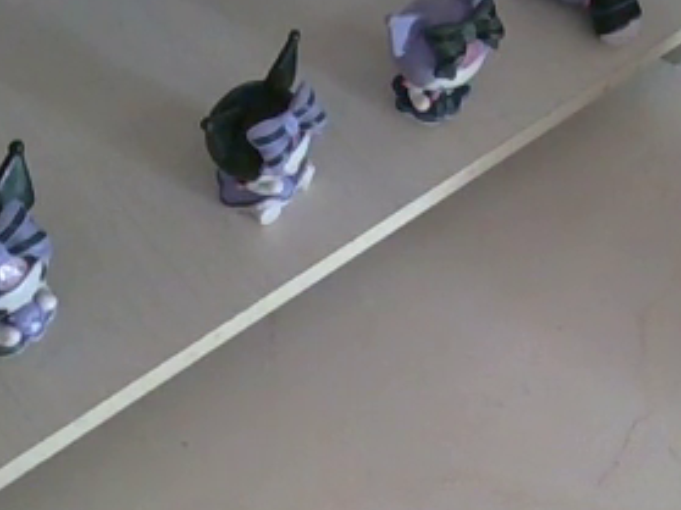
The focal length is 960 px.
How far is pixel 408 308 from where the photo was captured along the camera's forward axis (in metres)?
0.41

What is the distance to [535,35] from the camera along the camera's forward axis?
1.352ft

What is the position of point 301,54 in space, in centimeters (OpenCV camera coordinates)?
(-1.6, -8.1, 39.2)

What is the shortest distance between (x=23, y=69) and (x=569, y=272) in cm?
24.6

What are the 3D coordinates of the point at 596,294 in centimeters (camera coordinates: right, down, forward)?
(11.5, 1.8, 42.8)

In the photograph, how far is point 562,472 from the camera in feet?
1.25

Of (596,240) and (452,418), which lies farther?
(596,240)

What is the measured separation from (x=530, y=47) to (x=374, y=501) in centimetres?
19.9

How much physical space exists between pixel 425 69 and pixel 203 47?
0.317ft

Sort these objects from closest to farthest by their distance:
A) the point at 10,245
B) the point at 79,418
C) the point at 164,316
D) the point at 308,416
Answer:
1. the point at 10,245
2. the point at 79,418
3. the point at 164,316
4. the point at 308,416

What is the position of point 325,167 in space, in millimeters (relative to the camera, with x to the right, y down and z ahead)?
(-5, -33, 365)

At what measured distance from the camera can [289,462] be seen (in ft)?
1.22

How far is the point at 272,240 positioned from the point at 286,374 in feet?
0.23

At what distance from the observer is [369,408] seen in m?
0.39

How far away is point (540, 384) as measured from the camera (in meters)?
0.40

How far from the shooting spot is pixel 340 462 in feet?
1.23

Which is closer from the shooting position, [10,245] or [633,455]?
[10,245]

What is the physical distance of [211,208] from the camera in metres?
0.35

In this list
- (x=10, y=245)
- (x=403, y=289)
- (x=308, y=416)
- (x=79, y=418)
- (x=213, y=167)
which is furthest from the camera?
(x=403, y=289)

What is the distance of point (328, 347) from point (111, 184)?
11.2cm

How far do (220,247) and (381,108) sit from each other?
9.0 cm

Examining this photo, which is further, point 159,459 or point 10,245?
point 159,459

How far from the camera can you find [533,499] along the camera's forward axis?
1.233ft
